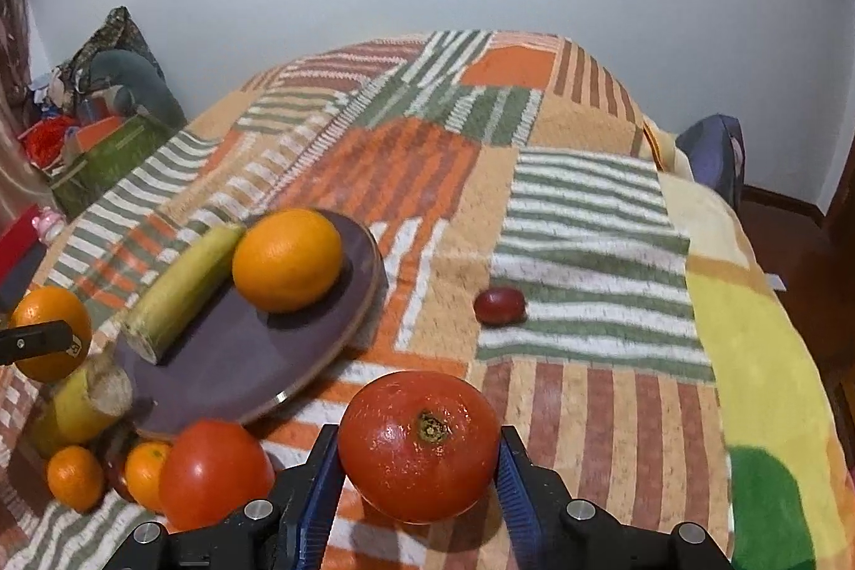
Could you estimate how far the purple plate is from the camera?
1. 20.2 centimeters 2. 50.0 centimeters 3. 78.7 centimeters 4. 31.8 centimeters
1.

Depth of the large tomato at x=418, y=437 from the viewer?
1. 82.9 centimeters 2. 19.5 centimeters 3. 9.5 centimeters 4. 40.3 centimeters
3.

Could you tell me the width of the large tomato at x=418, y=437?
1. 7.8 centimeters 2. 4.4 centimeters
2.

